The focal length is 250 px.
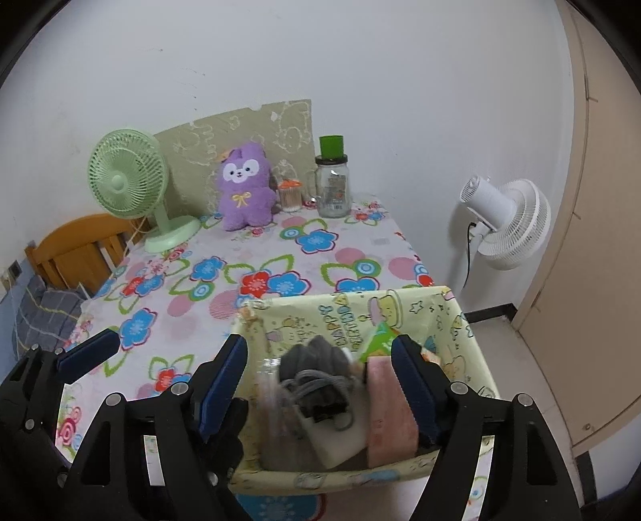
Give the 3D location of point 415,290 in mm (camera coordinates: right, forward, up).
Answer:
(88, 212, -15)

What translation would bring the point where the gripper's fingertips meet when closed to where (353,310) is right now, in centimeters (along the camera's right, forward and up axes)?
(3.0, 9.0, 0.4)

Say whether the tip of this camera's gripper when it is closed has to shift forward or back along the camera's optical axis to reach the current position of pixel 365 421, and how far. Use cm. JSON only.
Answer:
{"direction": "forward", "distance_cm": 3.0}

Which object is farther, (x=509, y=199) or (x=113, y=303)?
(x=509, y=199)

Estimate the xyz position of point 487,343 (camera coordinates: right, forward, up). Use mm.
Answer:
(875, 1022, -357)

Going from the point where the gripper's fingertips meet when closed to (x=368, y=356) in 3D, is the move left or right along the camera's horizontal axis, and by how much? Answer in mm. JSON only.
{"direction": "right", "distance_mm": 37}

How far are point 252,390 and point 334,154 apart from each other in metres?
0.466

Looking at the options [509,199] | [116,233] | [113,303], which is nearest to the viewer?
[113,303]

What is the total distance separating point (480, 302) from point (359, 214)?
0.905 metres

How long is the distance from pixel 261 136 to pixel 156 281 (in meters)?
0.435

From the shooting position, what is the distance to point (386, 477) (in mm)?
96

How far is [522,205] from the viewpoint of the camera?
18.73 inches

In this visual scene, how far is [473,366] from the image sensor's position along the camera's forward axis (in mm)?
150

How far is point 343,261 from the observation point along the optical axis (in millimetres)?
423

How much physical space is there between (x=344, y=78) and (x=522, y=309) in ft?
4.349

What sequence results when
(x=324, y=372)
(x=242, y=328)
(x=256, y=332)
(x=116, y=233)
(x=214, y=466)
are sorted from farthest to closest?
(x=116, y=233) > (x=256, y=332) > (x=242, y=328) > (x=324, y=372) > (x=214, y=466)

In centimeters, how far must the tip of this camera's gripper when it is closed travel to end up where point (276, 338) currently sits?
12.1

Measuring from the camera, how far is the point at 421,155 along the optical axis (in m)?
0.603

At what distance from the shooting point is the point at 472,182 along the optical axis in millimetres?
549

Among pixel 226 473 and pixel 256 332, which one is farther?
pixel 256 332

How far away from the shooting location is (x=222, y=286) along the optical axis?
1.302ft

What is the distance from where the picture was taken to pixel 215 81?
1.462 feet

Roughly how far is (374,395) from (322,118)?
616 mm

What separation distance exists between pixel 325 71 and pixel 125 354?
72.6cm

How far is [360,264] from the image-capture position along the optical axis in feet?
1.352

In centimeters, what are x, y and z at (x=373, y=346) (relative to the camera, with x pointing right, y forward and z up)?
(4.4, 18.7, -5.7)

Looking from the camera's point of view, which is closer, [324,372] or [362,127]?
[324,372]
